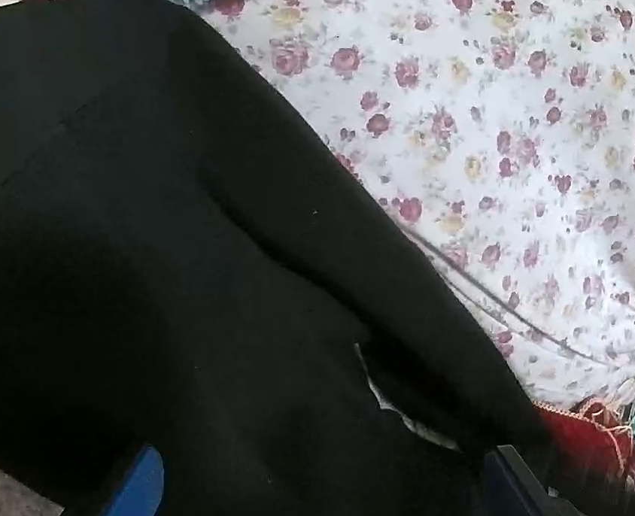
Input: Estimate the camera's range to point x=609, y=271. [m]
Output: About 0.59 m.
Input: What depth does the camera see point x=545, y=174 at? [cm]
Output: 49 cm or so.
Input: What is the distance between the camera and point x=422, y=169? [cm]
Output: The depth is 44 cm.
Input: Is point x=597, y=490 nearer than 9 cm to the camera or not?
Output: no
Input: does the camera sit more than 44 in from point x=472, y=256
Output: no
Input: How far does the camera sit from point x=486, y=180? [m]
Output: The depth is 0.46 m.
